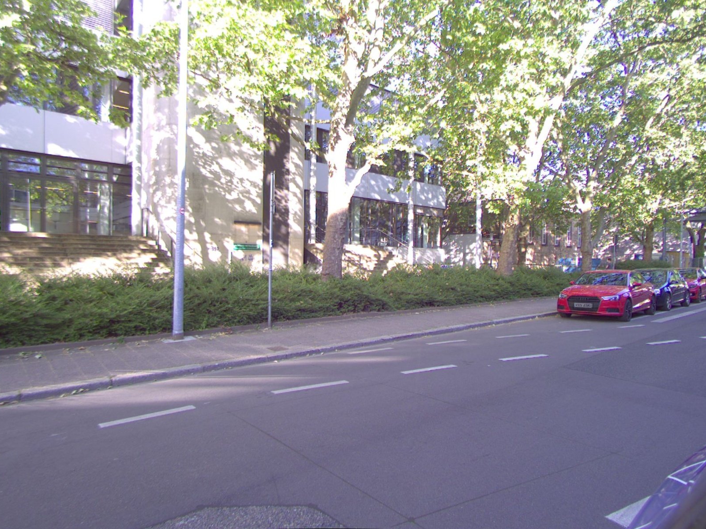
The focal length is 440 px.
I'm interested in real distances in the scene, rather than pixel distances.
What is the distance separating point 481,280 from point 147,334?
11.8m

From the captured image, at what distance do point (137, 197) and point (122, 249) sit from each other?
236cm

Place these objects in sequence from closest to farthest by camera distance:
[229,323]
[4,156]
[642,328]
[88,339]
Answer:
[88,339]
[229,323]
[642,328]
[4,156]

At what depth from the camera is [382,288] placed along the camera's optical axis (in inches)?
521

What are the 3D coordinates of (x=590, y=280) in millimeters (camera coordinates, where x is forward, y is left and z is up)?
(14819, -7763, -502)

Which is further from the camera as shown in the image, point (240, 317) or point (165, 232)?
point (165, 232)

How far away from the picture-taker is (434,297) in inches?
527

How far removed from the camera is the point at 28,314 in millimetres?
6574

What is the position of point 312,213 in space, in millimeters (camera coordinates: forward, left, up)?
(21361, 2004, 2397)

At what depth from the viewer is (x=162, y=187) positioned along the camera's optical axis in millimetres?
16139

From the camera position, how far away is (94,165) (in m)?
20.0

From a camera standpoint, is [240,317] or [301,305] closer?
[240,317]

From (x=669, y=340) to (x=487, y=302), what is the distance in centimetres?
652

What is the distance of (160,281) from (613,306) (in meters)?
11.7

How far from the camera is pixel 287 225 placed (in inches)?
756

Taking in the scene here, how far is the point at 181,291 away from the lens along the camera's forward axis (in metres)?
9.13

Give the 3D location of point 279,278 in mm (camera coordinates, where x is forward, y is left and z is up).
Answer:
(10954, 1860, -345)

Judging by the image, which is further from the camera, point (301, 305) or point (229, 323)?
point (301, 305)

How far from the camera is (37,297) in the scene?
23.1ft

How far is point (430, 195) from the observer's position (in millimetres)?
33760

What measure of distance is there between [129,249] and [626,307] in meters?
15.3

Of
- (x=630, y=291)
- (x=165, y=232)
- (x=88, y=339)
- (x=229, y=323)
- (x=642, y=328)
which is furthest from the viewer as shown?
(x=165, y=232)

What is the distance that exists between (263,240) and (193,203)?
11.0 ft
